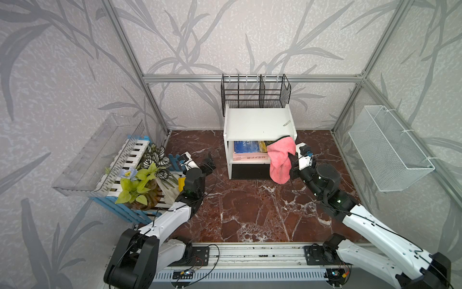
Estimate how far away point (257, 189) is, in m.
0.96
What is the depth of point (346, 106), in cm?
110.2
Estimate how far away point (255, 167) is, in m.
0.85
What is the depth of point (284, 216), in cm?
86.3
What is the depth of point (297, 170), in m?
0.63
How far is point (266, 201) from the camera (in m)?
0.91
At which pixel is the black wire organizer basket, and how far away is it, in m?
(274, 90), 1.048 m
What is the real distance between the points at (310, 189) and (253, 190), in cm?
40.4
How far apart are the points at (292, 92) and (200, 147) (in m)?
0.66
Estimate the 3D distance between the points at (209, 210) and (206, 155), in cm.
30.3
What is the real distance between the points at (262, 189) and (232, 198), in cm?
16.7
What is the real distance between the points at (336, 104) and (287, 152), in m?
0.68
